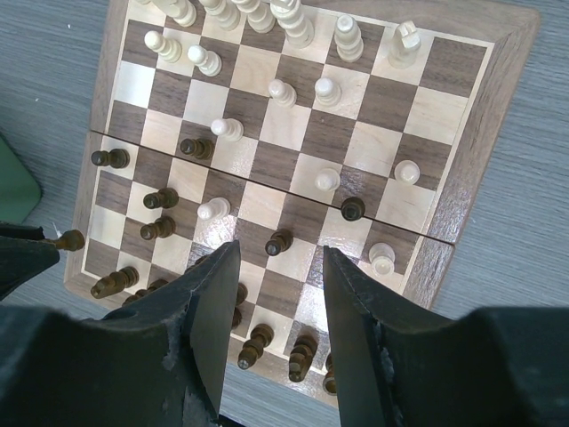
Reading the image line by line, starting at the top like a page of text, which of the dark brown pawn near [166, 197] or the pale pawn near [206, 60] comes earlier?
the pale pawn
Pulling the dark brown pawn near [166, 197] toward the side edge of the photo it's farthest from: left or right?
right
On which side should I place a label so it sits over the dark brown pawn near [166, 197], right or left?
left
